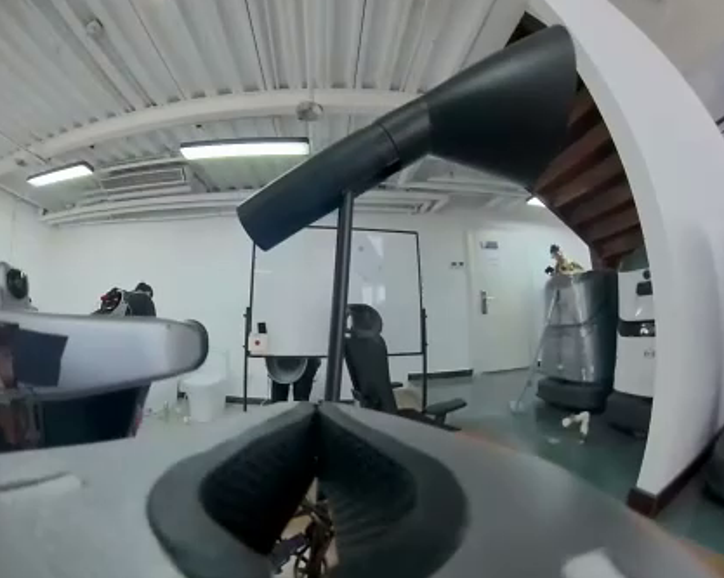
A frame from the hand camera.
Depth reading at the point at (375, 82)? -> 6.0ft, roughly.
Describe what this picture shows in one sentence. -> A wide-angle view of a white-walled workshop or office shows a large black tube-like object on a pole in front of a whiteboard, with an office chair, a door, a staircase and some machines around the room.
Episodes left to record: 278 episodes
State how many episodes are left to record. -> There are 278 episodes left to record.
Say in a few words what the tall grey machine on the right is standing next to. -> A white machine
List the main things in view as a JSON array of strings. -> ["black tube-like object", "pole", "whiteboard", "office chair", "door", "ceiling lights", "staircase", "tall grey machine", "white machine"]
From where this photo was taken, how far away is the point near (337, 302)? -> About 0.6ft.
